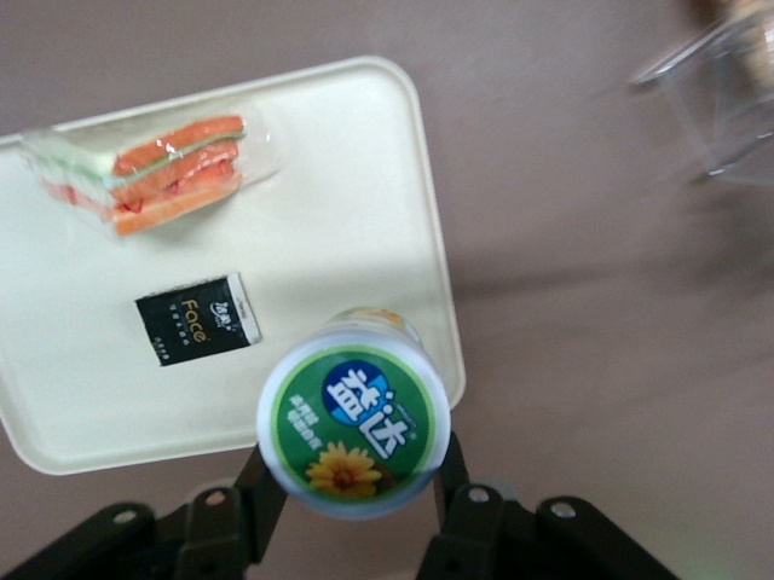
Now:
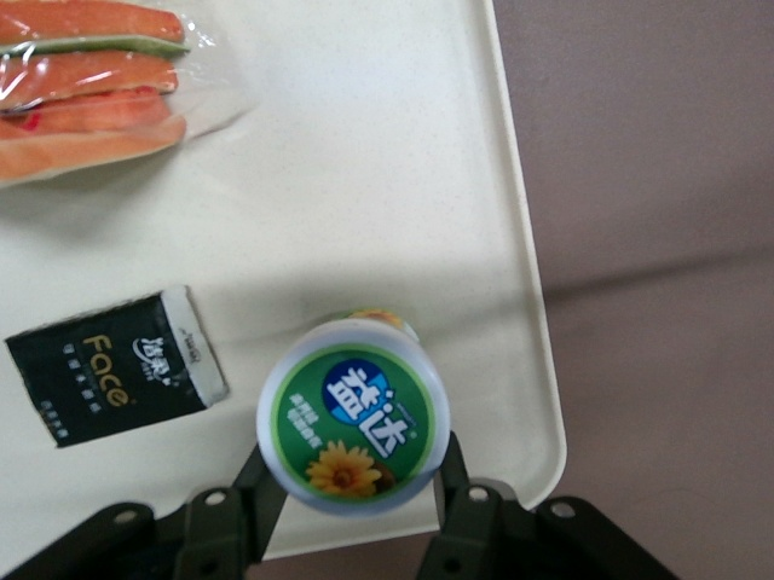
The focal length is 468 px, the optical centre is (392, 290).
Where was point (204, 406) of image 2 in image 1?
[249, 344]
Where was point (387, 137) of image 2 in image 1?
[360, 189]
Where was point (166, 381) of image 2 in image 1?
[228, 327]
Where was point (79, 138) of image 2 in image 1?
[193, 195]
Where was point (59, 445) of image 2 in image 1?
[163, 364]
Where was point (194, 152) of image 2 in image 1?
[246, 194]
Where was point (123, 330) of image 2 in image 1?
[205, 297]
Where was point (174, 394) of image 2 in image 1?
[232, 336]
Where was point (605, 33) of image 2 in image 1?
[489, 133]
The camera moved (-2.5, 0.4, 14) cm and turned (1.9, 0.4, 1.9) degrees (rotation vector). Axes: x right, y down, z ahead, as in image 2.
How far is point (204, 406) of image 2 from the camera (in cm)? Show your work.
Same point in image 1: (249, 344)
Lens distortion: small
Corrected for the turn = (249, 344) rotated by (-1.9, -0.4, -1.9) degrees = (247, 365)
Shift in x = 247 − 204 = 43 px
Pixels from centre = 247 − 392 = -145 px
Depth = (focal length × move right − pixels from centre × move ahead) ÷ shift = (468 × (-2.5) − (-145) × 14) ÷ 43 = (-1170 − (-2030)) ÷ 43 = 860 ÷ 43 = 20.0 cm
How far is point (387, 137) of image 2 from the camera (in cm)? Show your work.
Same point in image 1: (360, 189)
Lens distortion: small
Corrected for the turn = (360, 189) rotated by (-1.9, -0.4, -1.9) degrees = (354, 206)
Shift in y = 206 − 137 = 69 px
Pixels from centre = 206 − 290 = -84 px
Depth = (focal length × move down − pixels from centre × move ahead) ÷ shift = (468 × 0.4 − (-84) × 14) ÷ 69 = (187.2 − (-1176)) ÷ 69 = 1363.2 ÷ 69 = 19.8 cm
